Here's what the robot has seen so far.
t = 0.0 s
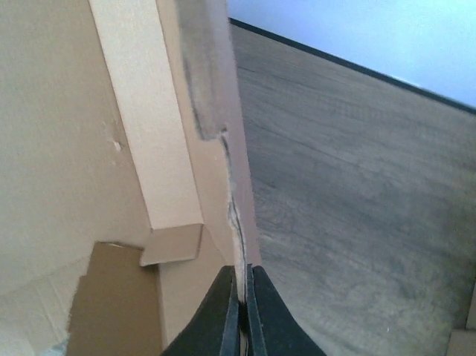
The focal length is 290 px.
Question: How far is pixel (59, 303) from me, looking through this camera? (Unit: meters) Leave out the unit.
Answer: 0.253

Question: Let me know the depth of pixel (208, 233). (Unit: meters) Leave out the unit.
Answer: 0.303

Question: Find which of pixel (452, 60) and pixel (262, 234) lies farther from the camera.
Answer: pixel (452, 60)

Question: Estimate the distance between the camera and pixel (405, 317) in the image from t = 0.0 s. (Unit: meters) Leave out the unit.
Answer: 0.304

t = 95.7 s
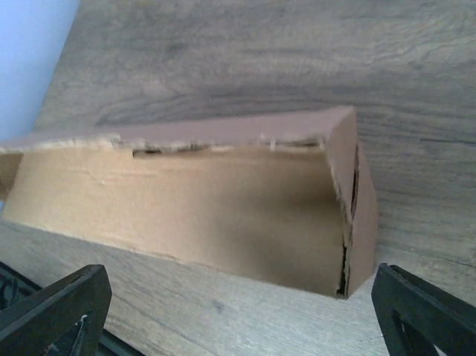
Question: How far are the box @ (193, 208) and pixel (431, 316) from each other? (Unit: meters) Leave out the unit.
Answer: 0.103

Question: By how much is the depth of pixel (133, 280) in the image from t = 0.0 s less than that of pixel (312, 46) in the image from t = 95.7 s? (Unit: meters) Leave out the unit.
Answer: 0.064

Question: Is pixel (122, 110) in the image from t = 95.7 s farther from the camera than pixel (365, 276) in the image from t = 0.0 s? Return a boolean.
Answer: True

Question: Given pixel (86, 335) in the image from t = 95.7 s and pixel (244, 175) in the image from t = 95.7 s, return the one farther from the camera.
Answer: pixel (244, 175) in the image from t = 95.7 s

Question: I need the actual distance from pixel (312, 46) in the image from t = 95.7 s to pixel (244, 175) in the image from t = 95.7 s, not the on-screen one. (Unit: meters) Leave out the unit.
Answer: 0.275

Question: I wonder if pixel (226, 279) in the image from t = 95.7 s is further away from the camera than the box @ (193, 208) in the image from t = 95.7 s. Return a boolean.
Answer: True

